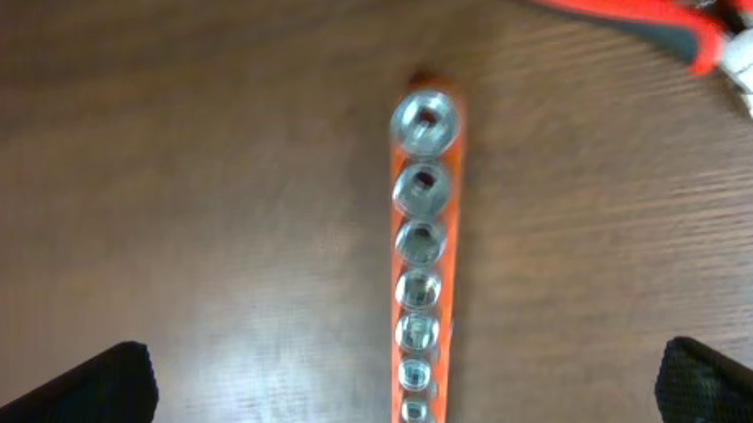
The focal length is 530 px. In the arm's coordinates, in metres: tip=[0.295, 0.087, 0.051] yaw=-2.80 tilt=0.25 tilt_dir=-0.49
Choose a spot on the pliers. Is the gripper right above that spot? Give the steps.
Pliers: at (732, 43)
Going straight down, the gripper lands at: (436, 263)
Error right in the image ≈ 0.066 m
Error up in the image ≈ 0.057 m
Image right, in the arm's axes = (cos(yaw), sin(yaw)) = (cos(-2.80), sin(-2.80)) = (-0.942, -0.335)
Image up, in the arm's axes = (-sin(yaw), cos(yaw)) = (0.335, -0.942)
Move = error right × image right + error up × image up = 0.066 × (-0.942, -0.335) + 0.057 × (0.335, -0.942) = (-0.043, -0.076) m
New position = tip + move = (0.295, 0.087) + (-0.043, -0.076) = (0.252, 0.011) m
Length of the move = √((-0.043)² + (-0.076)²) = 0.087 m
Lined up (within 0.02 m)? 0.087 ≥ 0.02, so no
